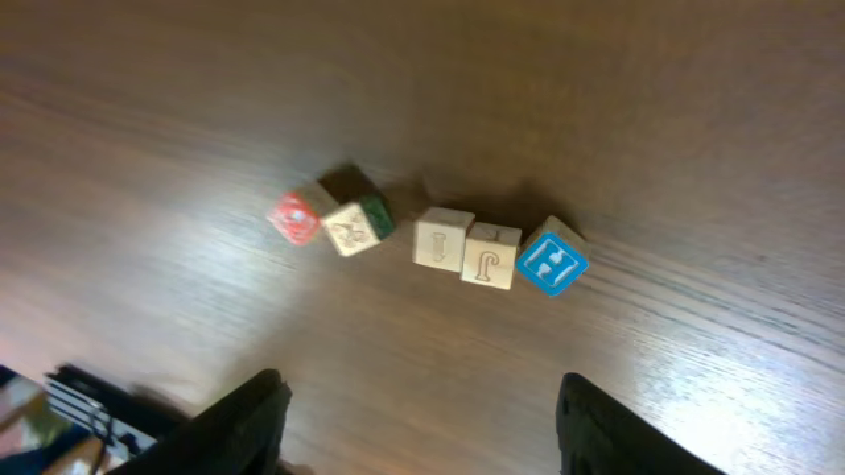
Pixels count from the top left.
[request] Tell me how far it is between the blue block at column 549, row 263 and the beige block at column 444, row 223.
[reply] 6.4 centimetres
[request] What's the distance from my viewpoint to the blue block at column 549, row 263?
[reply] 23.6 centimetres
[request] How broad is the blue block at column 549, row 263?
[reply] 2.9 centimetres
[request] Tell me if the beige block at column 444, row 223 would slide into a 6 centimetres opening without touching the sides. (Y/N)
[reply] Y
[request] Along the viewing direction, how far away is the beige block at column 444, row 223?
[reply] 25.4 centimetres
